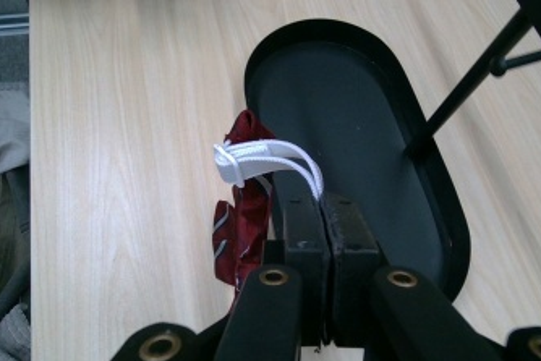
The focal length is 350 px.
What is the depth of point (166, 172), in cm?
31.6
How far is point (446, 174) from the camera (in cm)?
29.9
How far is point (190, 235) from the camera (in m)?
0.298
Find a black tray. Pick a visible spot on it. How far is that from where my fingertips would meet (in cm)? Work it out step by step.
Where the fingertips would meet: at (309, 214), depth ≈ 11.2 cm
Black tray: at (331, 96), depth ≈ 35.2 cm
Ahead = object depth − fingertip depth = 35.2 − 11.2 = 24.0 cm
Right of the fingertips ≈ 4.1 cm
Down from the fingertips ≈ -10.4 cm
Distance = √(ahead² + right² + down²) = √(24.0² + 4.1² + (-10.4)²) = 26.5 cm
